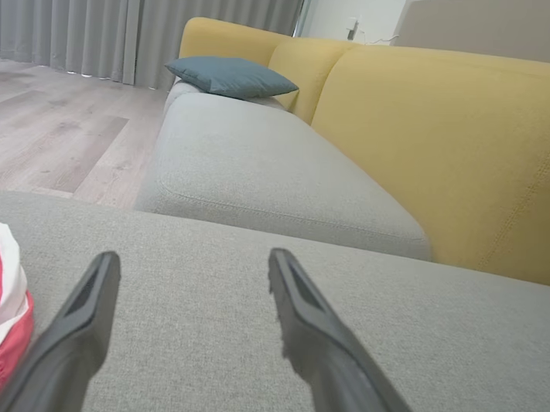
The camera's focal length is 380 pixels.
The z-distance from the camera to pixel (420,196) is 915 millimeters.
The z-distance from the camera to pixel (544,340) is 434 millimeters.
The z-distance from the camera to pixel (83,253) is 331 millimeters.
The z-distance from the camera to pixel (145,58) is 3435 millimeters.
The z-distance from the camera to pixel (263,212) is 672 millimeters.
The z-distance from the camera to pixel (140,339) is 257 millimeters.
